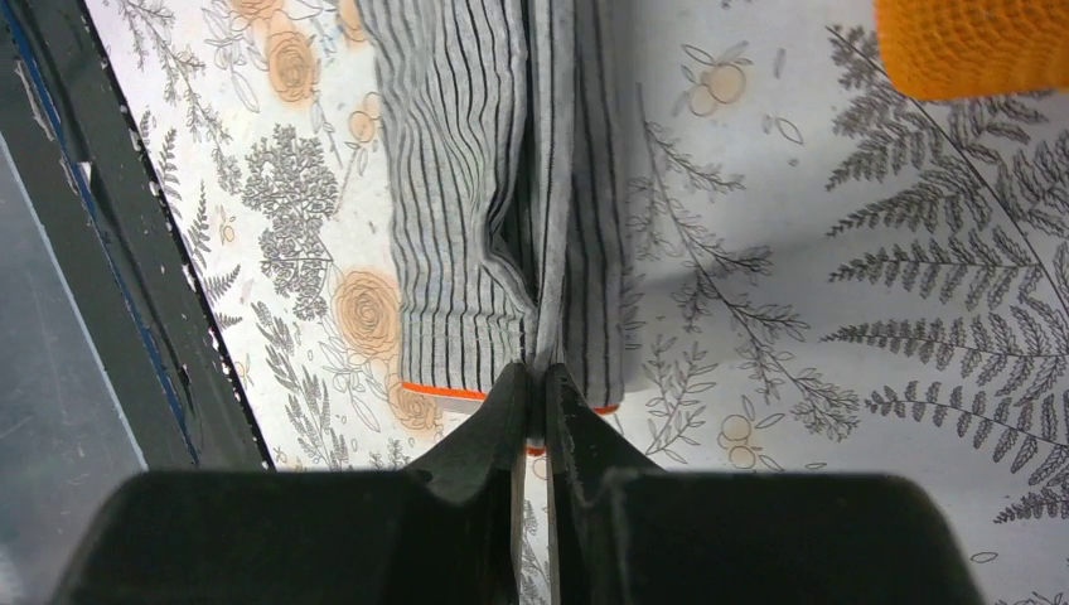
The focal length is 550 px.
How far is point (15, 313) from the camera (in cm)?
38.0
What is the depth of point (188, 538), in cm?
3.1
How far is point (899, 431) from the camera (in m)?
0.155
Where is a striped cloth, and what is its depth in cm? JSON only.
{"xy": [492, 66], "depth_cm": 14.2}
